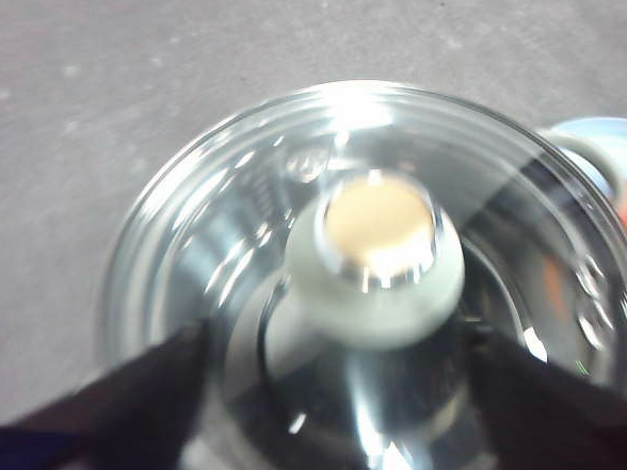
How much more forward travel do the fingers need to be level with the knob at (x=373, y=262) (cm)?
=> Around 2.6 centimeters
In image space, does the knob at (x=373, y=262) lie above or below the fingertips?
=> Above
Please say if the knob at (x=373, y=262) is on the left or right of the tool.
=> Right
